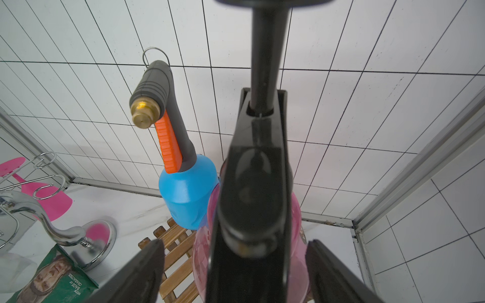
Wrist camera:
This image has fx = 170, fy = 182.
In the wrist-mounted camera's frame, is an up or a down shift needed to point at the nozzle at pixel (145, 108)? -> Up.
Robot, how far forward along the gripper's pointing direction is the nozzle at pixel (145, 108) from your fingertips? -> 2.7 in.
Lateral offset direction of the nozzle at pixel (145, 108) relative to the TCP: left or right? -> Left.
